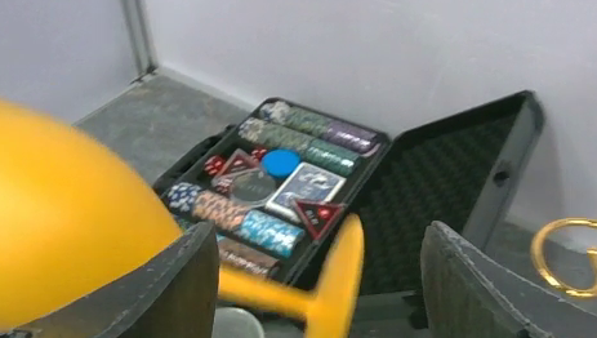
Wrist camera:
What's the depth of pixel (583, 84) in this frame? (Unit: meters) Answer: Approx. 0.607 m
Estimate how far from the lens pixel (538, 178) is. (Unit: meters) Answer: Approx. 0.703 m
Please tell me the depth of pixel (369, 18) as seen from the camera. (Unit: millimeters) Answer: Approx. 732 mm
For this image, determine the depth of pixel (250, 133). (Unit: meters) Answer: Approx. 0.793 m
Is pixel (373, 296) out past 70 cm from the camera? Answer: No
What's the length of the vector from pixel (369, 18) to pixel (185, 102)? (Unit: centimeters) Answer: Approx. 37.1 cm
